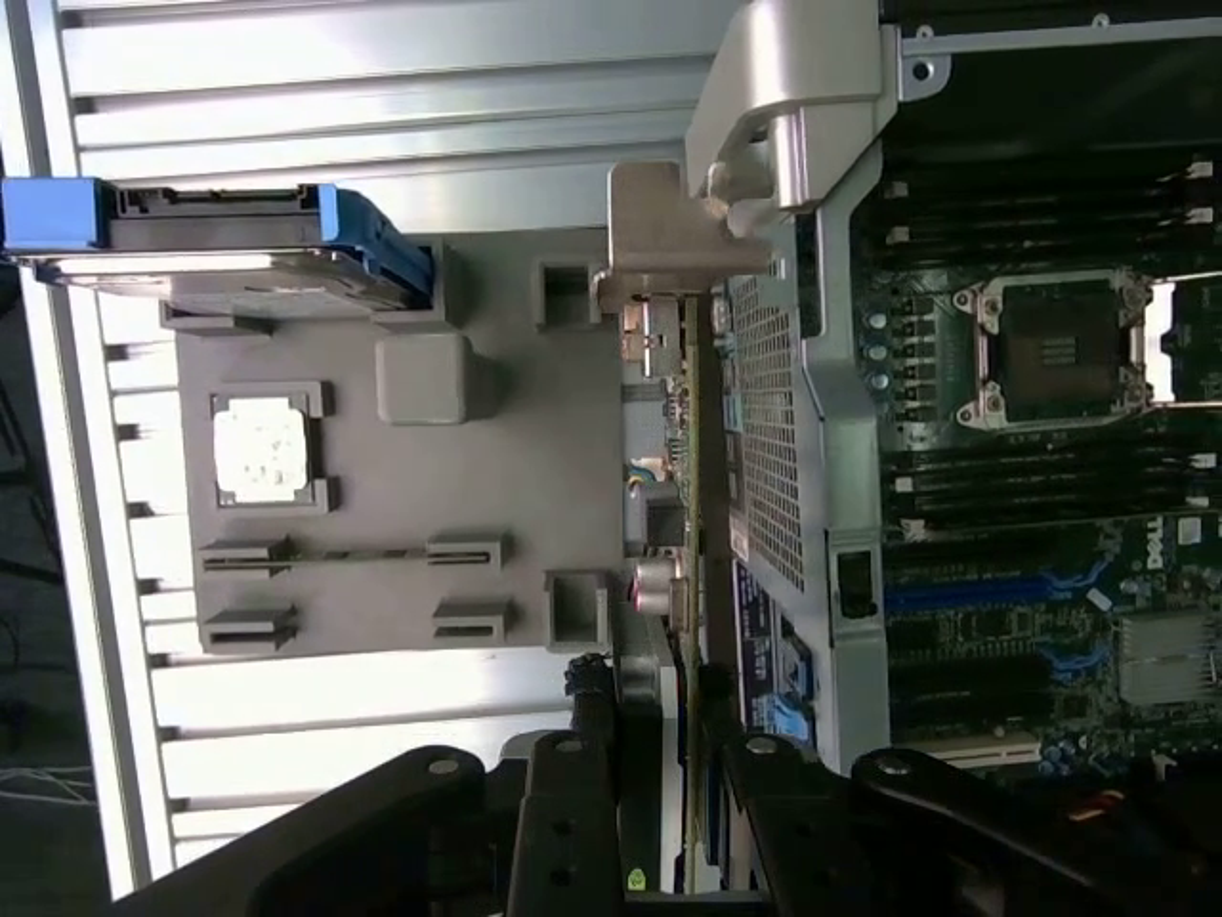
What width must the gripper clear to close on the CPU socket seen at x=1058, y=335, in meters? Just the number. 0.082
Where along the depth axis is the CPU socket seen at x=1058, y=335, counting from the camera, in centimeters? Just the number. 36.2
